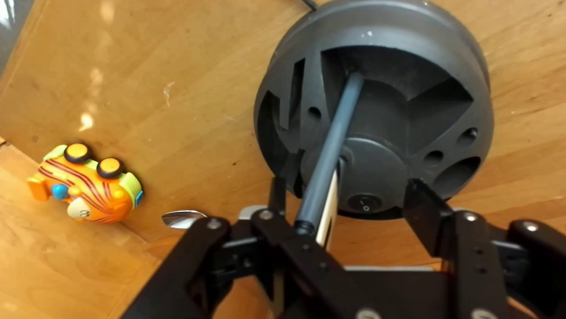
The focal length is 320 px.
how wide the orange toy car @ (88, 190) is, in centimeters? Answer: roughly 7.7 centimeters
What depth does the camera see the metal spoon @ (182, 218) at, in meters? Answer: Its depth is about 0.451 meters.
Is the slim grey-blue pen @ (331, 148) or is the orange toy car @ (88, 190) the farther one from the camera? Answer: The orange toy car is farther.
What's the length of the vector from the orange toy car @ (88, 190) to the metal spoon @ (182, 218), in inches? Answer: I'd say 4.7 inches.
